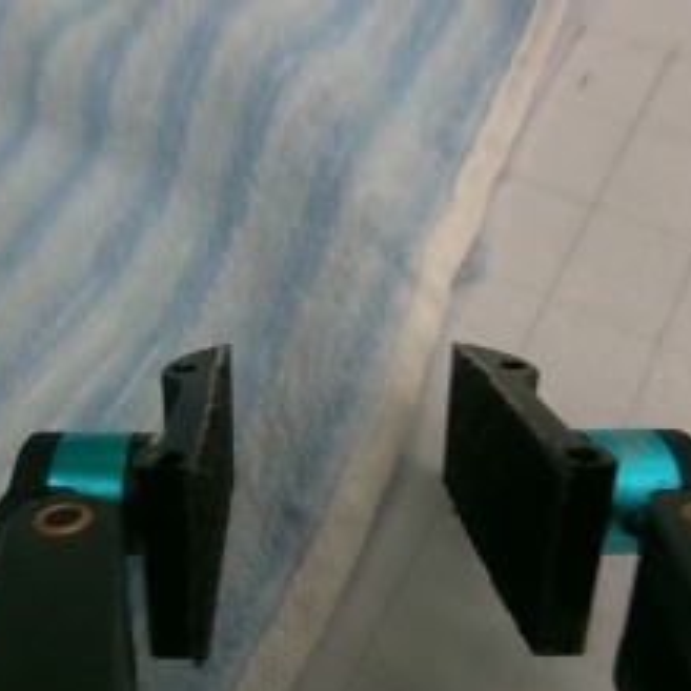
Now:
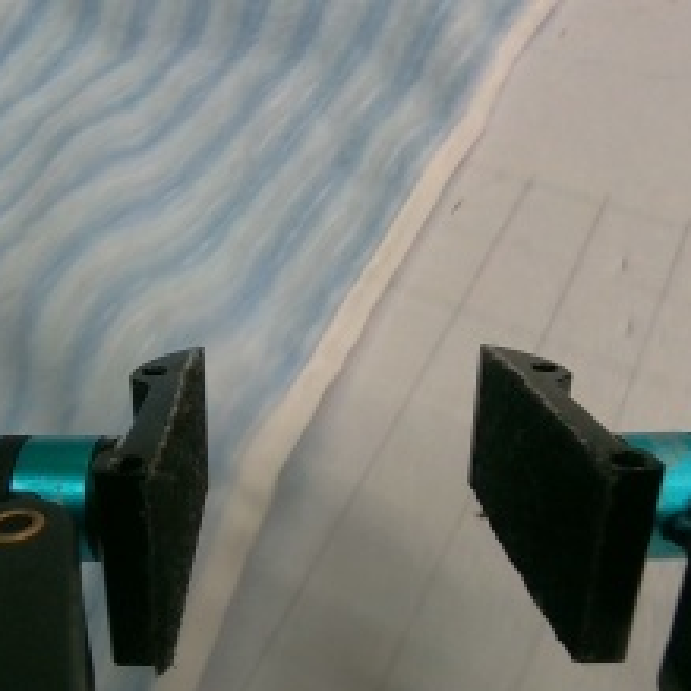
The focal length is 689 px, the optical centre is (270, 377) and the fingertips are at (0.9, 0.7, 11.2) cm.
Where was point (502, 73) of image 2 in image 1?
out of view
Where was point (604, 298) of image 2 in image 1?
out of view
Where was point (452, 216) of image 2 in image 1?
[578, 92]
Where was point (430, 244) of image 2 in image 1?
[552, 125]
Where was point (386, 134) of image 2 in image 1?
out of view
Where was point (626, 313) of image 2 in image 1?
out of view
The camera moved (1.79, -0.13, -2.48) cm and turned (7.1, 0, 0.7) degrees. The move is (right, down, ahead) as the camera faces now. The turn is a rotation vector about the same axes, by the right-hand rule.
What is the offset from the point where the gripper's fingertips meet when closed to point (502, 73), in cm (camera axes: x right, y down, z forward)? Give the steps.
Same point in image 1: out of view, so can't triangulate
Estimated depth ≈ 20.5 cm
Right of the camera = (x − centre x) × depth ÷ focal length = (502 − 270) × 20.5 ÷ 689 = 6.9 cm
Down from the camera = (y − centre y) × depth ÷ focal length = (73 − 377) × 20.5 ÷ 689 = -9.0 cm
Offset = (right, down, depth) − fingertips = (6.9, -9.0, 20.5) − (0.9, 0.7, 11.2) = (6.0, -9.7, 9.3) cm
Between the fingers? no
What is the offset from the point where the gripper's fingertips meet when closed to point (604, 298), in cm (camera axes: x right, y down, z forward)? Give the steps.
Same point in image 1: out of view, so can't triangulate
Estimated depth ≈ 15.5 cm
Right of the camera = (x − centre x) × depth ÷ focal length = (604 − 270) × 15.5 ÷ 689 = 7.5 cm
Down from the camera = (y − centre y) × depth ÷ focal length = (298 − 377) × 15.5 ÷ 689 = -1.8 cm
Offset = (right, down, depth) − fingertips = (7.5, -1.8, 15.5) − (0.9, 0.7, 11.2) = (6.6, -2.5, 4.3) cm
Between the fingers? no
